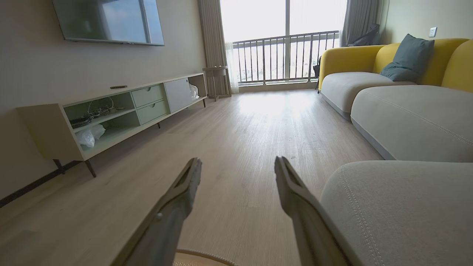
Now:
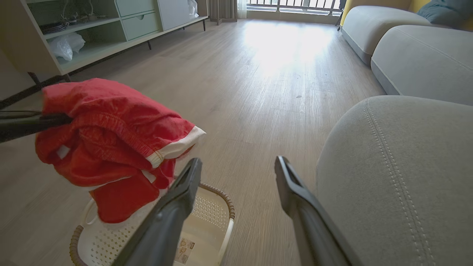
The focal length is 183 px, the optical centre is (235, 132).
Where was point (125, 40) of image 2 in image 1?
[139, 124]
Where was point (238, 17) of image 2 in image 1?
[232, 92]
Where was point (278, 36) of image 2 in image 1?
[268, 104]
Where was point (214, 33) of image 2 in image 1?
[213, 109]
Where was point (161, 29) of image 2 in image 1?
[169, 112]
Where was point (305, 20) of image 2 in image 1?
[288, 88]
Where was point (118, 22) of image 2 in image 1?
[134, 112]
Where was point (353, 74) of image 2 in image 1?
[338, 130]
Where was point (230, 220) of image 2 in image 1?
out of view
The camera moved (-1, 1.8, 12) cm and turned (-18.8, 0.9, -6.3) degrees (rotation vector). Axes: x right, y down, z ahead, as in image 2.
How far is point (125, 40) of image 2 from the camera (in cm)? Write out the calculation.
In image 1: (139, 124)
Lens distortion: small
With the camera's turn undone = (139, 124) rotated by (18.8, -0.9, 6.3) degrees = (132, 48)
Parallax in y = 48 − 40 = 8 px, too small to triangulate
Depth by eye ≈ 126.9 cm
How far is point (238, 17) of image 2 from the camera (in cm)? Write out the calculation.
In image 1: (232, 92)
Lens distortion: small
With the camera's turn undone = (232, 92) rotated by (18.8, -0.9, 6.3) degrees = (237, 21)
Parallax in y = 21 − 17 = 4 px, too small to triangulate
Depth by eye ≈ 287.5 cm
